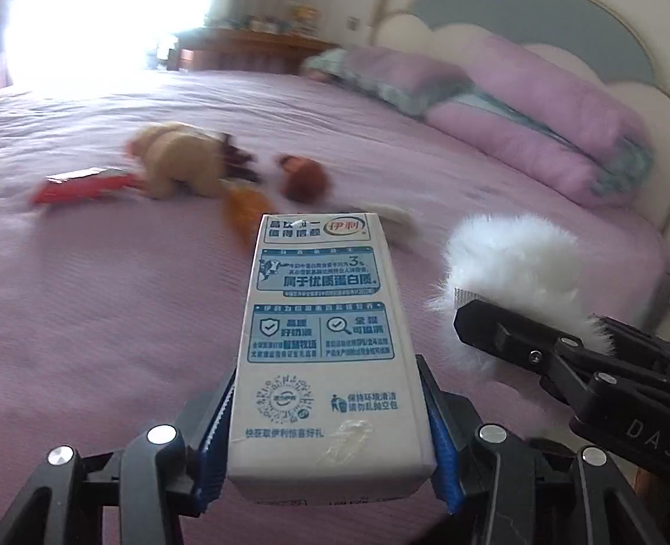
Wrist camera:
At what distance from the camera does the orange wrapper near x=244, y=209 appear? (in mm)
~289 mm
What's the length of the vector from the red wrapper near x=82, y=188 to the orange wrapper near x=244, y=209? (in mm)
~155 mm
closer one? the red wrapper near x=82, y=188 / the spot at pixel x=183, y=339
the spot at pixel x=183, y=339
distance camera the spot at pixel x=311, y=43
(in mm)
~2057 mm
